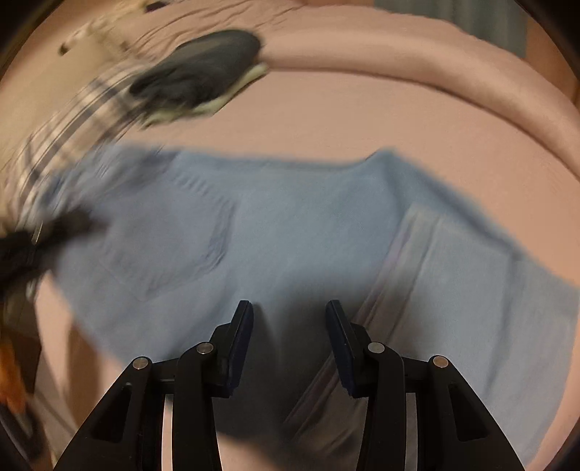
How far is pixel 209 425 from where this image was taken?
4.4 centimetres

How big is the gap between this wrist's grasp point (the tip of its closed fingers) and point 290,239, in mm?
45

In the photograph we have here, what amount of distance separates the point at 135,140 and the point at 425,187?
0.483 m

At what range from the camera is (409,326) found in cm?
10.6

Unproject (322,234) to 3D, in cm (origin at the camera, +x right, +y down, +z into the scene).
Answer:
(2.1, -0.9, 14.1)

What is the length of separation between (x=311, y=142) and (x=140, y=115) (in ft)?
1.392

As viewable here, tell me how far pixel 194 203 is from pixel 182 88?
265mm

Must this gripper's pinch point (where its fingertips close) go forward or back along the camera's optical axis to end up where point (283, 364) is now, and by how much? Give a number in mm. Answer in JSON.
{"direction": "back", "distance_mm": 22}

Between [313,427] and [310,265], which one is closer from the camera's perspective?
[313,427]

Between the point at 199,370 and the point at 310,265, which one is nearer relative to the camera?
the point at 199,370

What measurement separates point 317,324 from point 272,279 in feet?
0.122

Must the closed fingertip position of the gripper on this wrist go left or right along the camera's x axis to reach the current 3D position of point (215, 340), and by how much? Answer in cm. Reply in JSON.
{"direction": "left", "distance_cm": 3.2}

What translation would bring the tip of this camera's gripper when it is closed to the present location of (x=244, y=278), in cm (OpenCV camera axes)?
(-2.8, -1.9, 0.4)

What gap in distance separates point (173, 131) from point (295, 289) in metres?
0.339

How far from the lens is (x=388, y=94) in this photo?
24.0 centimetres

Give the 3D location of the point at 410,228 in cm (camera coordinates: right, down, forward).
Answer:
(7.9, -1.4, 13.2)

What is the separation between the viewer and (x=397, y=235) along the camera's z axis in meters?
0.132

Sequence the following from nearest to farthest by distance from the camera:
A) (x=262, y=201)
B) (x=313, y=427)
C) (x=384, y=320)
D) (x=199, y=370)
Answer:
(x=199, y=370) → (x=313, y=427) → (x=384, y=320) → (x=262, y=201)

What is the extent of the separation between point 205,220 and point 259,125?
0.513ft

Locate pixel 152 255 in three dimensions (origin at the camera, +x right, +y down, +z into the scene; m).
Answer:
(-0.104, 0.005, 0.147)

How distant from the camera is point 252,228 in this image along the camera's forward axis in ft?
0.495

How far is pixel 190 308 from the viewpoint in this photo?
5.01 inches

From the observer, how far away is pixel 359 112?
0.223 metres

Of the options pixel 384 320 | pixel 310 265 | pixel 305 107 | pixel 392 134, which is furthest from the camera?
pixel 305 107

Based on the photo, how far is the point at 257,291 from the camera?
128 millimetres

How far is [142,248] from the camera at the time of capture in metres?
0.151

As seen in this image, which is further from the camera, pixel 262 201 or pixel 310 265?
pixel 262 201
